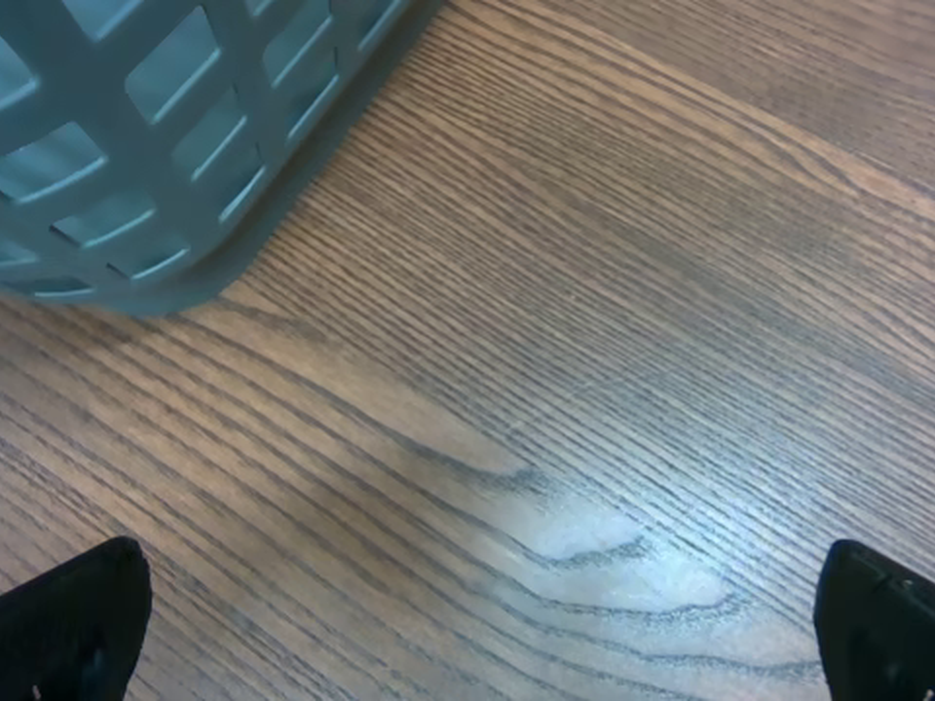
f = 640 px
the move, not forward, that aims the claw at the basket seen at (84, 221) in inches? left 3.3; up 1.5
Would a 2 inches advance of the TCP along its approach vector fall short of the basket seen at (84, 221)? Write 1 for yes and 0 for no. 1
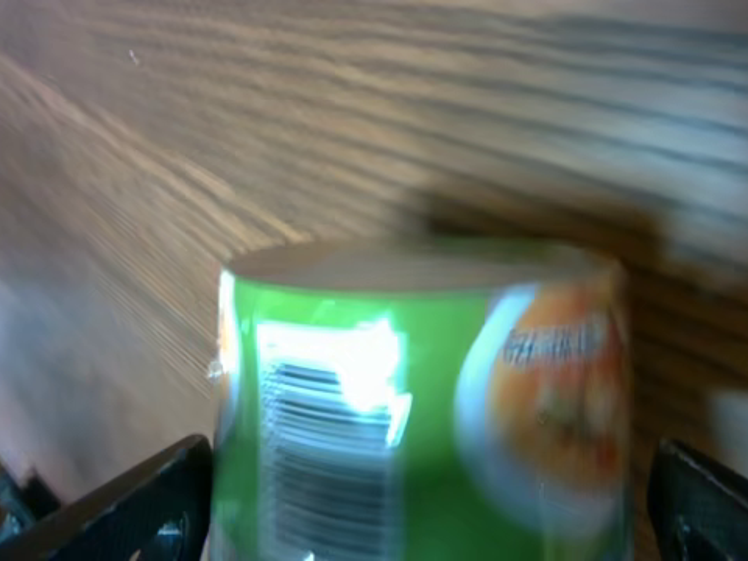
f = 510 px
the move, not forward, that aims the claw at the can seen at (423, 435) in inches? left 0.0; up 0.9
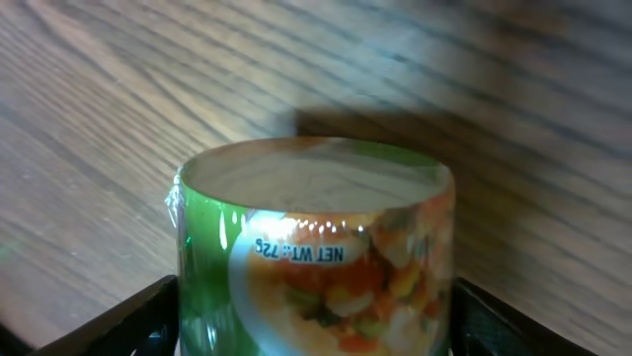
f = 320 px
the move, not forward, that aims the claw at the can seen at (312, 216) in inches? right 0.0; up 1.5
